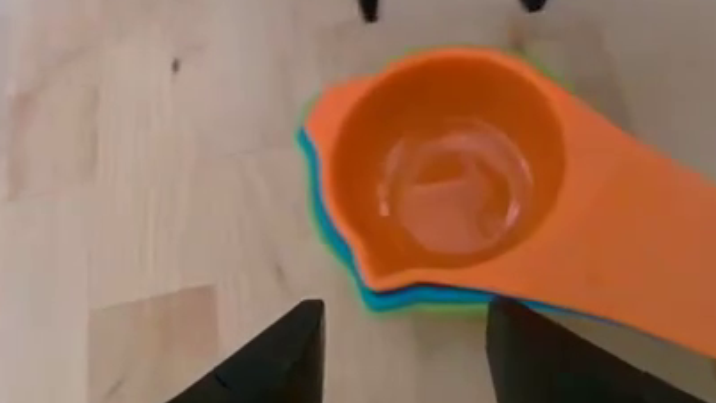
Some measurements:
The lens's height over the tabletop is 16.7 centimetres.
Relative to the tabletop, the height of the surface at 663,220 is 4.3 centimetres.
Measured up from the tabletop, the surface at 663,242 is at 4.3 centimetres.
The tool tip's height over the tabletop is 5.8 centimetres.
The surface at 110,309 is 0.0 centimetres above the tabletop.
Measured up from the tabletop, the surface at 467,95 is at 3.4 centimetres.
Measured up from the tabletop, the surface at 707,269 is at 4.2 centimetres.
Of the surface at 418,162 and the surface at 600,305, the surface at 600,305 is higher.
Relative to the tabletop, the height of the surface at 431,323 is 0.0 centimetres.
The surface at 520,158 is 2.6 centimetres above the tabletop.
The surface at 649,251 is 4.3 centimetres above the tabletop.
